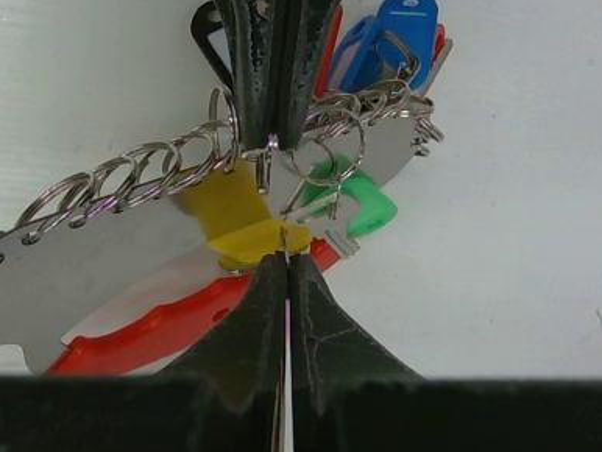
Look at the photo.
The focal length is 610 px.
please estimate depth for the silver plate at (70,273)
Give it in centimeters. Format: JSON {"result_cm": 14.4}
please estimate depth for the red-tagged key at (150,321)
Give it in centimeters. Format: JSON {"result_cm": 18.2}
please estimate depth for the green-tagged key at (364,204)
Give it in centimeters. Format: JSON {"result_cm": 20.4}
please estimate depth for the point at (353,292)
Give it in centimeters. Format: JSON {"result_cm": 24.4}
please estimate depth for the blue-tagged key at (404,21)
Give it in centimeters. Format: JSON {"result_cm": 21.1}
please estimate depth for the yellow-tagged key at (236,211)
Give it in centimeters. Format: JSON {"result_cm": 15.3}
